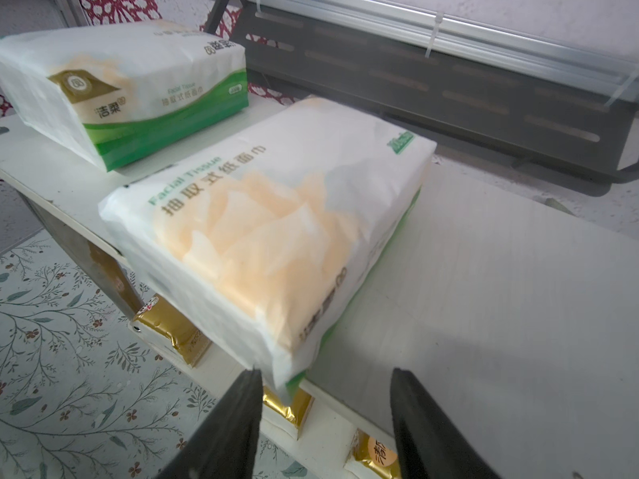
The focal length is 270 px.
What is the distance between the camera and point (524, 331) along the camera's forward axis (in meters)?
0.136

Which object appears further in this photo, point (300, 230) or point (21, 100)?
point (21, 100)

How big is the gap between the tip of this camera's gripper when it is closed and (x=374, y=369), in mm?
31

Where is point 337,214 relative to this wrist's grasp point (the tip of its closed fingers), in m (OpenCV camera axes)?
(0.004, -0.058, 0.009)

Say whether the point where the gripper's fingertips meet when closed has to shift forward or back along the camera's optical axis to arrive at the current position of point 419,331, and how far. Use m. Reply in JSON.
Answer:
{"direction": "forward", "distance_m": 0.035}

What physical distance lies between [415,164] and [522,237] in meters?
0.105

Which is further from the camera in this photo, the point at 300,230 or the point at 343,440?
the point at 343,440

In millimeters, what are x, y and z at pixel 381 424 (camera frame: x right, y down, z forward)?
(25, 68, 106)

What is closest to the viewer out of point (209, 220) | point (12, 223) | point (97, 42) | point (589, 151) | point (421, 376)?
point (209, 220)

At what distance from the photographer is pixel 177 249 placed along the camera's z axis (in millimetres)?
87

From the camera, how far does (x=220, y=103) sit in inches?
8.99

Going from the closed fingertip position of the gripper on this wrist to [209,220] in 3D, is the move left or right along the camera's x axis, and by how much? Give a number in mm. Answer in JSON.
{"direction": "left", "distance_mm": 41}

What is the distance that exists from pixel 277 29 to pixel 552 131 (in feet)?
1.156

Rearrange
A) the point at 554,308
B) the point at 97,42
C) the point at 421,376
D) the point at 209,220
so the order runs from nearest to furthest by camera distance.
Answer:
the point at 209,220, the point at 421,376, the point at 554,308, the point at 97,42

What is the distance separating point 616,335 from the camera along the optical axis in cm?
14.0

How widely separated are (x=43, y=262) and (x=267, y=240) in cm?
68.4

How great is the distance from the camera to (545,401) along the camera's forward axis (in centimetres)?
11.6

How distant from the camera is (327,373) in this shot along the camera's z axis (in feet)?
0.379

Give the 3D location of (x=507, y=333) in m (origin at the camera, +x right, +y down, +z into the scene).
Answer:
(0.096, 0.044, 0.135)

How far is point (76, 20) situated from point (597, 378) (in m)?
0.889

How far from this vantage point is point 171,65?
181mm

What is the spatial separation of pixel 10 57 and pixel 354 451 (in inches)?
15.46

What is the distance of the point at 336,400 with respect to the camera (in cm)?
11.0

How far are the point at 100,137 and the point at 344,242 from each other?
6.41 inches

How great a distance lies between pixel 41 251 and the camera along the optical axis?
0.550 metres

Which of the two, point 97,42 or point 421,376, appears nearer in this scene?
point 421,376

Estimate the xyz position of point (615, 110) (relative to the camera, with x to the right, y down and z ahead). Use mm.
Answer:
(309, -125, 269)
